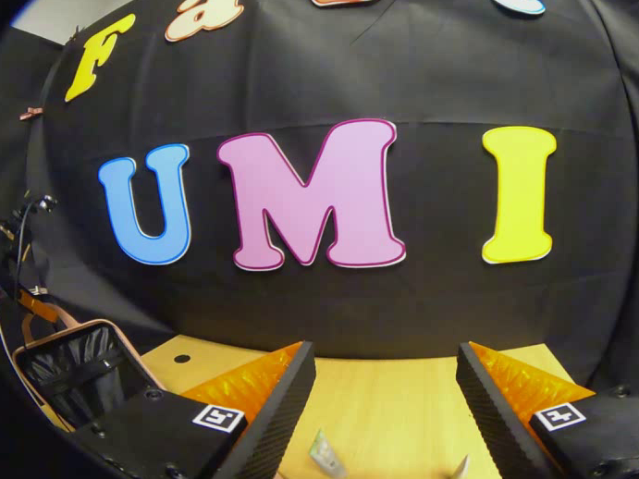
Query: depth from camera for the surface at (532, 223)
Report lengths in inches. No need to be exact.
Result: around 18 in
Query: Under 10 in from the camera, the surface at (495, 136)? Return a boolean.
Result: false
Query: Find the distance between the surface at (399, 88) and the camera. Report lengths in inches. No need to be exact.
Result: around 18 in
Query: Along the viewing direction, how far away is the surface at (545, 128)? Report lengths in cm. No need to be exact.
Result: around 41 cm
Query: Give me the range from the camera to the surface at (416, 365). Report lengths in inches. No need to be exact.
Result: around 24 in
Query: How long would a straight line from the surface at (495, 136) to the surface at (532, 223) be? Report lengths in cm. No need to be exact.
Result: around 21 cm
